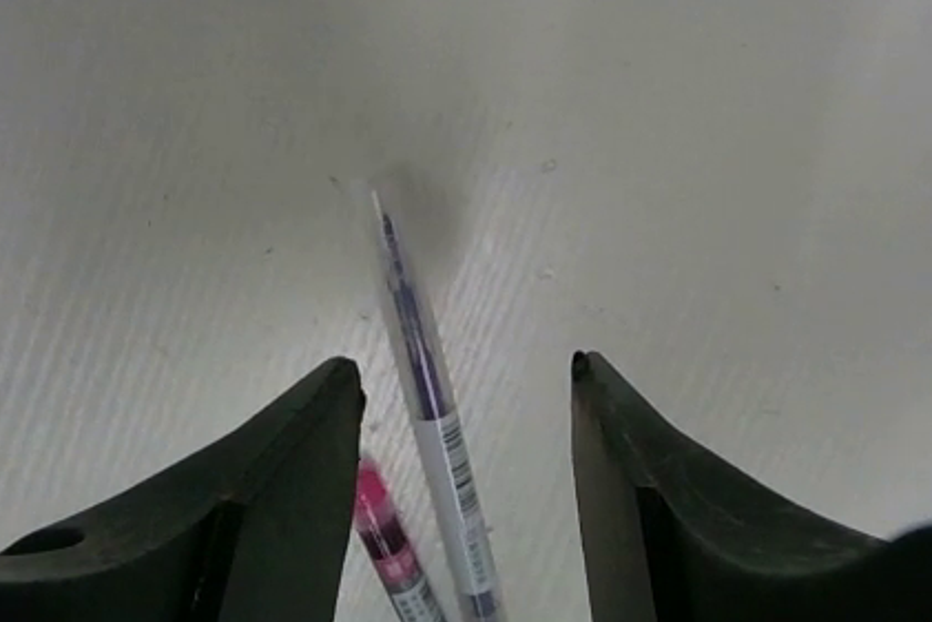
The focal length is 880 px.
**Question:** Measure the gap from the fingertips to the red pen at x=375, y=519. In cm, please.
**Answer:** about 6.6 centimetres

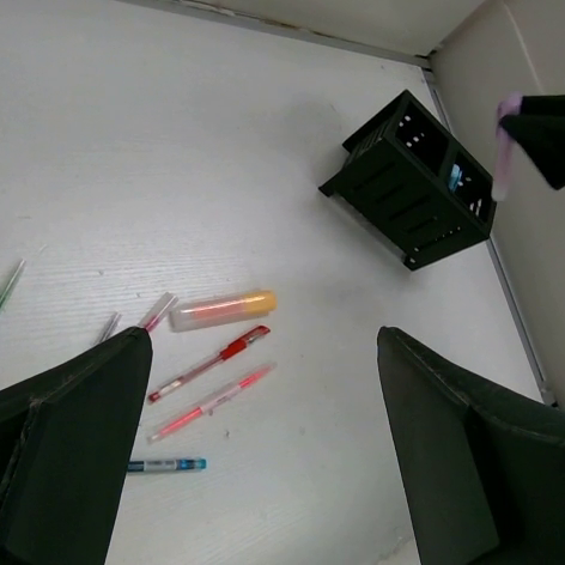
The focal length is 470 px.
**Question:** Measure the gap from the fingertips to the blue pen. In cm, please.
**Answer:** about 32.1 centimetres

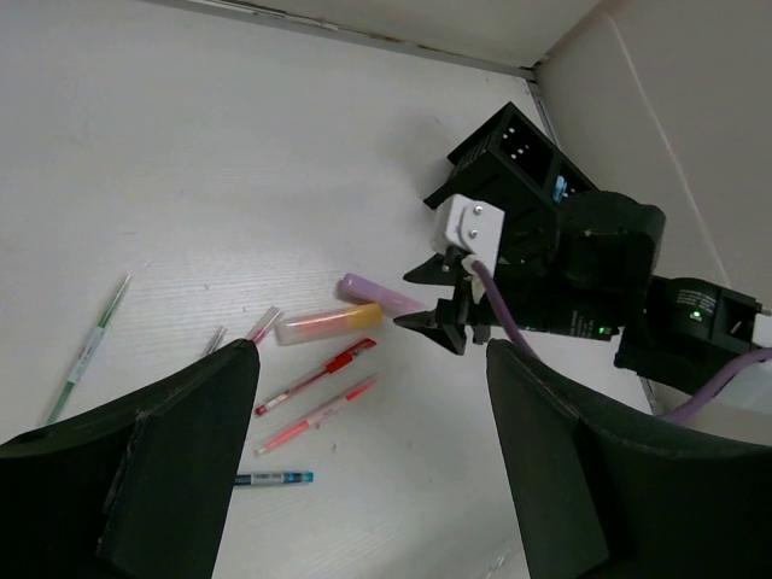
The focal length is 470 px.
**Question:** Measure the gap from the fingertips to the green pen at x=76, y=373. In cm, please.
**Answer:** about 33.4 centimetres

